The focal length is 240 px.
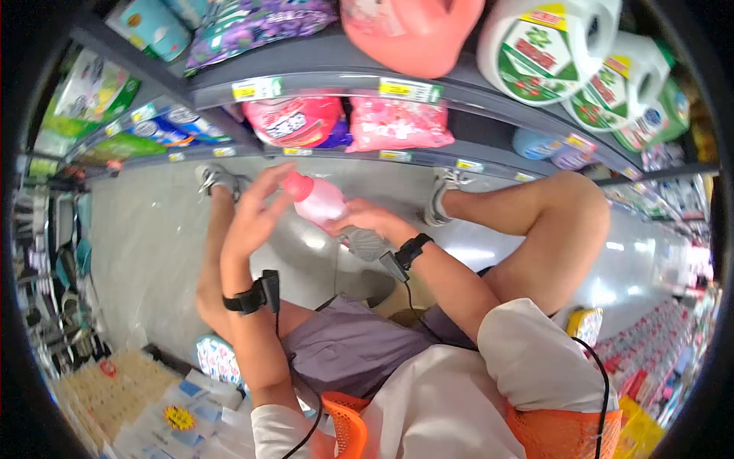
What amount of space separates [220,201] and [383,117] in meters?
0.518

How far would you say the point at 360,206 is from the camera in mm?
497

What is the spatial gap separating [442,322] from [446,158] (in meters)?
0.476

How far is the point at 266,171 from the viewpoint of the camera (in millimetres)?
320

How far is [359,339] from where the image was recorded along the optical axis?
415 millimetres

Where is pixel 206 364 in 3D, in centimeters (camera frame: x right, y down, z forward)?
(-64.5, 53.4, 64.1)

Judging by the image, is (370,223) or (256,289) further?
(370,223)

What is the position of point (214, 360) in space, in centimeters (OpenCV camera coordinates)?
(-60.1, 50.6, 65.1)

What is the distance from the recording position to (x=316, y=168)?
0.801 metres

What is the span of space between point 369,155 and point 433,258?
39.5cm

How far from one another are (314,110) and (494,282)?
0.539m

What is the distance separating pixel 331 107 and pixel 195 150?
0.559 meters

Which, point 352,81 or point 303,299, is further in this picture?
point 303,299

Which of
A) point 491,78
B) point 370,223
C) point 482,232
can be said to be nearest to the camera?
point 491,78

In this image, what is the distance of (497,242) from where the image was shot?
77.7 cm

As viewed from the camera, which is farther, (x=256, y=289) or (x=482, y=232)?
(x=482, y=232)

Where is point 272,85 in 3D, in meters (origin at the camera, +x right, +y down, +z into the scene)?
(-0.155, -0.229, 0.301)

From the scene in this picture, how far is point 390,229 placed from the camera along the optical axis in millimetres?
454

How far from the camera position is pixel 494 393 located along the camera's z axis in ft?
0.728

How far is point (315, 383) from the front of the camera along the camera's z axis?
0.345m

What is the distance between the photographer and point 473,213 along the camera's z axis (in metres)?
0.525

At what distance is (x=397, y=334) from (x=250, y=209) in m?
0.351

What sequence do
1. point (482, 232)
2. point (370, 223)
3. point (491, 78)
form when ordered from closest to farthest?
point (491, 78) → point (370, 223) → point (482, 232)
